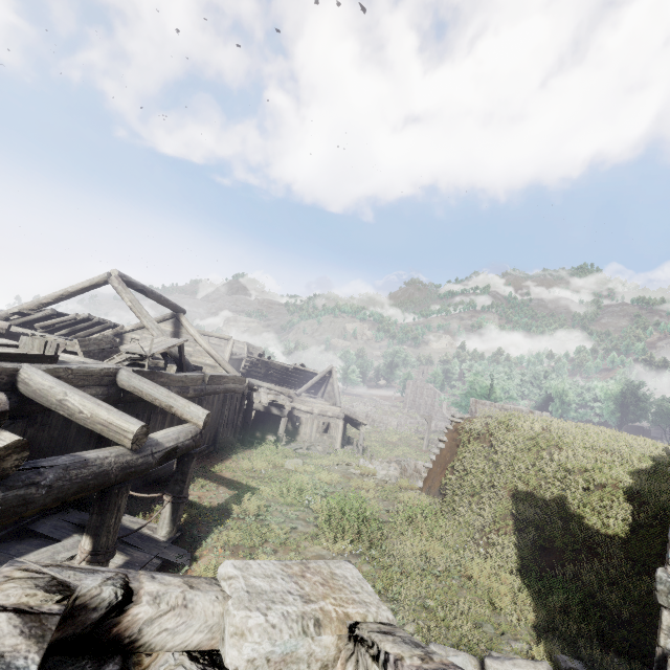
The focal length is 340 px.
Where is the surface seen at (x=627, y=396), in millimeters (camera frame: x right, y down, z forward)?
(40205, 8415, 46031)

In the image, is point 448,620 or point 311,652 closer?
point 311,652

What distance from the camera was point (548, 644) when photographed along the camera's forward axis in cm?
528

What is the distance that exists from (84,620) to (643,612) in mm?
8566

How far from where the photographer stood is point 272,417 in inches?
974

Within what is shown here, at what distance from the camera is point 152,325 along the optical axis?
42.2 feet

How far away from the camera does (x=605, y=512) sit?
7.40 metres

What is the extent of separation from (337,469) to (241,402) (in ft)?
19.5

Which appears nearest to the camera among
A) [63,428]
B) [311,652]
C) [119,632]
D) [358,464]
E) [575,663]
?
[119,632]

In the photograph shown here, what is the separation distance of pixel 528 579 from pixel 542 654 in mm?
2067

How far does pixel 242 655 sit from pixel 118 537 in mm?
6177

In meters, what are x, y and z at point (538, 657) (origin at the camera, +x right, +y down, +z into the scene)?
(3.04, 4.82, 5.00)

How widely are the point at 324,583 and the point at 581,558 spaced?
8.31m

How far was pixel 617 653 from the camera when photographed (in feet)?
17.6

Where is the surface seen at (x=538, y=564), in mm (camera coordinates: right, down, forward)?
(4352, 4911, 7160)

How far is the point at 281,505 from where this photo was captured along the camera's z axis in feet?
32.2

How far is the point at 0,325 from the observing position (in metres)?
10.8

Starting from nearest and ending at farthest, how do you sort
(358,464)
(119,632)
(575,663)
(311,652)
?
1. (119,632)
2. (311,652)
3. (575,663)
4. (358,464)

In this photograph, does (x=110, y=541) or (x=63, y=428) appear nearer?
(x=110, y=541)

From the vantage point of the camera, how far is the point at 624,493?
7.51 m

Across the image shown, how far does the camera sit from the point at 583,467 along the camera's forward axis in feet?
27.5

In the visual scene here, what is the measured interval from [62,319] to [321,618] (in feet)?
58.7

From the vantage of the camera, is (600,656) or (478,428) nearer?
(600,656)
